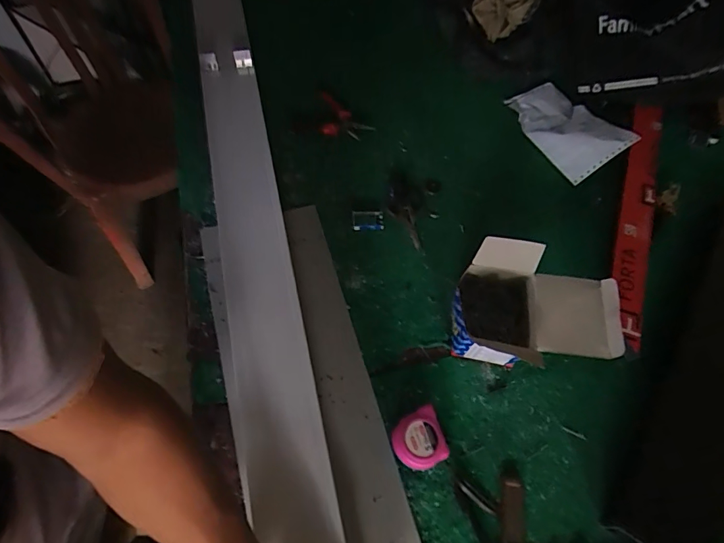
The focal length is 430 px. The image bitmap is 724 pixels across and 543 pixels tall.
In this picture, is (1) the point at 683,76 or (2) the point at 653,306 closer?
(2) the point at 653,306

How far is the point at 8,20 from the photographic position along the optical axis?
1265 millimetres

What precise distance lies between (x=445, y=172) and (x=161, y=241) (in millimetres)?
855

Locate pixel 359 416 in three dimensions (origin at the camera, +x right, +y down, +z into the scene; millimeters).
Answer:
(-3, 200, 594)

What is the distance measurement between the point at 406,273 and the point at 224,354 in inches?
12.08

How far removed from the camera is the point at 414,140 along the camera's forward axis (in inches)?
32.33

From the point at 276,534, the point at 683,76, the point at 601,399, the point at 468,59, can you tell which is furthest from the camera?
the point at 468,59

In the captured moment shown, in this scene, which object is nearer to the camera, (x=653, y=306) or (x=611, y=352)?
(x=611, y=352)

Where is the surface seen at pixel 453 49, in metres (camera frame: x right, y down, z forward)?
(0.204, -0.493, 0.952)

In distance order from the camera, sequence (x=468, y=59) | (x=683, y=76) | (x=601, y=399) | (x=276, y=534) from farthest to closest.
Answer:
1. (x=468, y=59)
2. (x=683, y=76)
3. (x=601, y=399)
4. (x=276, y=534)

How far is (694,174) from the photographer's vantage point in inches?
31.53

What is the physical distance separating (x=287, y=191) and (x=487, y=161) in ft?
1.268

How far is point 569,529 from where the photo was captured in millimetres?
544

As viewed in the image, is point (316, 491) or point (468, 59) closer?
point (316, 491)

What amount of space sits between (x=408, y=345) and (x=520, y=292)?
0.186 m

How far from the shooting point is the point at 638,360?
62.2 cm

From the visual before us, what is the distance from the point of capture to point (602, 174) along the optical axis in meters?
0.784

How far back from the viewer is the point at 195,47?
0.810 meters

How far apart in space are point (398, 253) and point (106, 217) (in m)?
0.838

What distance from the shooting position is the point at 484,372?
0.638 metres

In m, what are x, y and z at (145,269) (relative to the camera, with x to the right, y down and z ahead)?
(-0.661, -0.005, 1.310)

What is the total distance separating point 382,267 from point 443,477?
1.045ft

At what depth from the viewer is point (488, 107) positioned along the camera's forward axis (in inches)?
34.52
